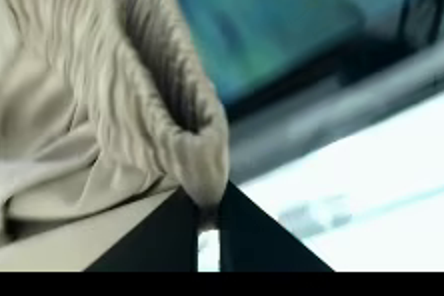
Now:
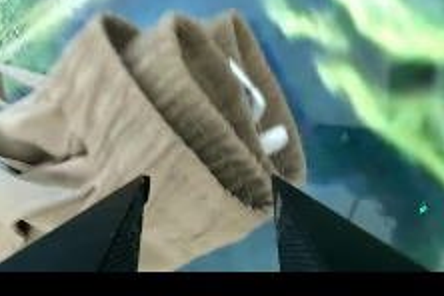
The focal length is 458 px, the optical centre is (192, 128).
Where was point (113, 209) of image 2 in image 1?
on the gripper
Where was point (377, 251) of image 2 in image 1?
on the gripper
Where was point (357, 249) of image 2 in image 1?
on the gripper
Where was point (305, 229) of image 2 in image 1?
on the gripper
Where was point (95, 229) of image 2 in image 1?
on the gripper
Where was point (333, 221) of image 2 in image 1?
on the gripper
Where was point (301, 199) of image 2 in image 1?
on the gripper
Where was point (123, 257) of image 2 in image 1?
on the gripper
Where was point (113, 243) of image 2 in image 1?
on the gripper
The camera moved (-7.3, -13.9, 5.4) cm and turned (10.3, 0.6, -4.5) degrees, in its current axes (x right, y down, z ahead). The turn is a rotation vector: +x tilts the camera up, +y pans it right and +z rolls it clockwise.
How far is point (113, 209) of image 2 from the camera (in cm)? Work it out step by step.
Same point in image 1: it moves with the camera, so can't triangulate
Depth ≈ 13.4 cm
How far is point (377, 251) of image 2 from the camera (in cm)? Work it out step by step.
Same point in image 1: it moves with the camera, so can't triangulate
Depth ≈ 11.0 cm
